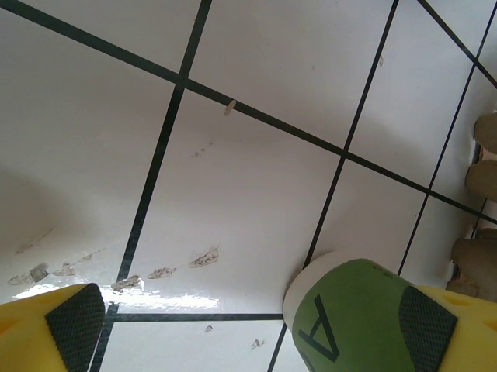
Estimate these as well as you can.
The green-sided paper cup located at x=365, y=318, relative to the gripper: left side or right side? Format: JSON
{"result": "right"}
remaining fingertip advance to the green-sided paper cup located at x=365, y=318 in m? Format: JSON
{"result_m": 0.018}
Homework: in the wrist camera image, how far above or below the gripper axis is the green-sided paper cup located at x=365, y=318 in m? Format: JSON Use signs: + is up.
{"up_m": -0.029}
